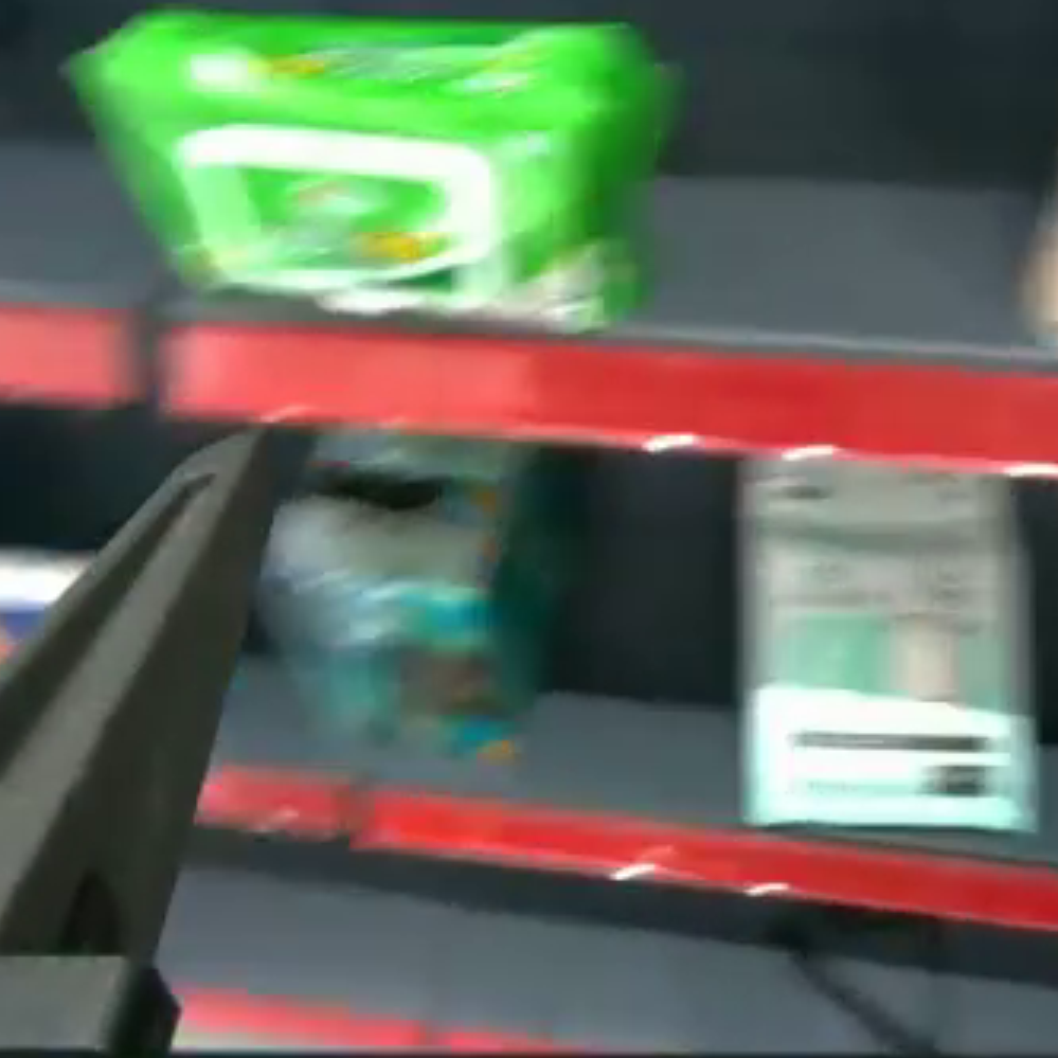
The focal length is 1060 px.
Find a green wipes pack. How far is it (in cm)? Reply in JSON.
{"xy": [382, 166], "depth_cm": 37.3}
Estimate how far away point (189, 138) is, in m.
0.39
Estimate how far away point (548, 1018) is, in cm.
102.5
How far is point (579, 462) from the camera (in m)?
0.78
